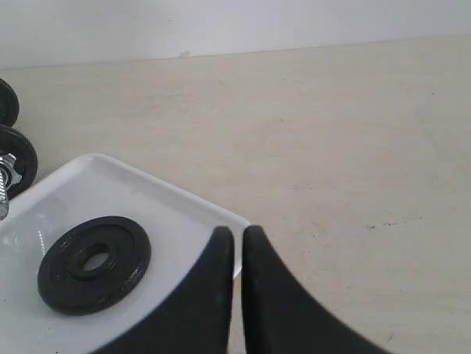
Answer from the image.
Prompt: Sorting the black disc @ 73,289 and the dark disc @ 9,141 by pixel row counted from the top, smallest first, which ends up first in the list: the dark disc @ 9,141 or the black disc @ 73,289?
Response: the dark disc

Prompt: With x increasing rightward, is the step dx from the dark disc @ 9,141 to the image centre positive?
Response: yes

